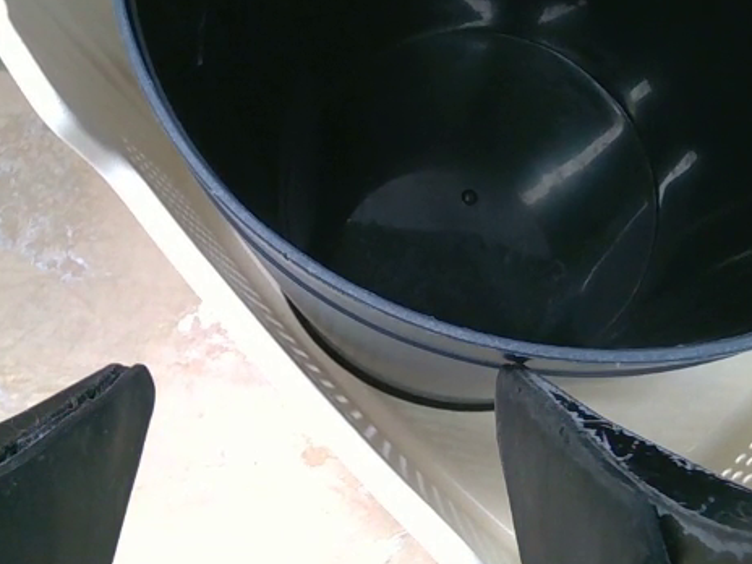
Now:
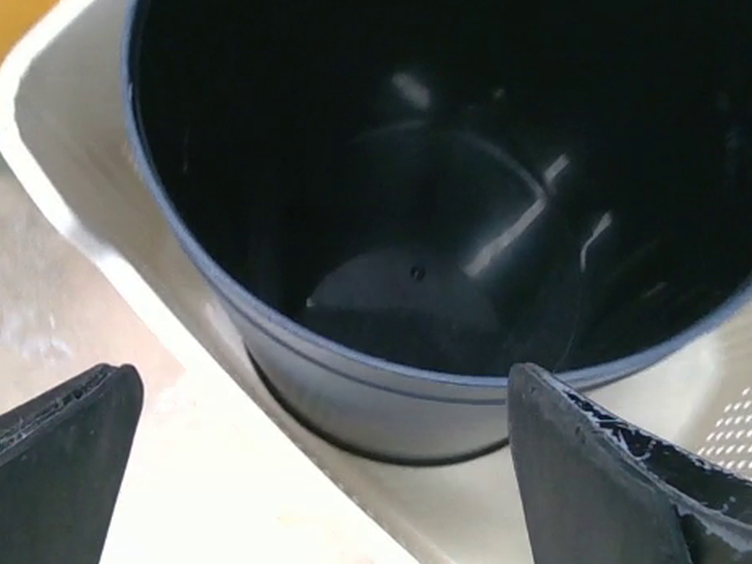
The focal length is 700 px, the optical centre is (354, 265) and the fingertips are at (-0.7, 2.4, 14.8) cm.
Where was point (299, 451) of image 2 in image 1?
[323, 397]
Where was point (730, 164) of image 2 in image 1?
out of view
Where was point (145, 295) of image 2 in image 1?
[157, 214]
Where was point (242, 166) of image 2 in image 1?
[273, 65]
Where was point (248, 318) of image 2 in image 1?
[267, 256]
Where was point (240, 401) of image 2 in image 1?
[261, 337]
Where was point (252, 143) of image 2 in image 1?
[284, 39]
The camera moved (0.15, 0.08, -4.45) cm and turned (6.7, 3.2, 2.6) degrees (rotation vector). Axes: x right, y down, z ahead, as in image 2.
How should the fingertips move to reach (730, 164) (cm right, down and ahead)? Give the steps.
Same point in image 1: out of view, so can't triangulate
Depth by eye ≈ 26.4 cm
Right of the camera = (x − centre x) × depth ÷ focal length = (730 − 354) × 26.4 ÷ 700 = 14.2 cm
Down from the camera = (y − centre y) × depth ÷ focal length = (164 − 265) × 26.4 ÷ 700 = -3.8 cm
From the fingertips = (right, down, depth) − fingertips = (14.2, -3.8, 26.4) − (-0.7, 2.4, 14.8) = (14.9, -6.2, 11.6) cm
Between the fingers? no
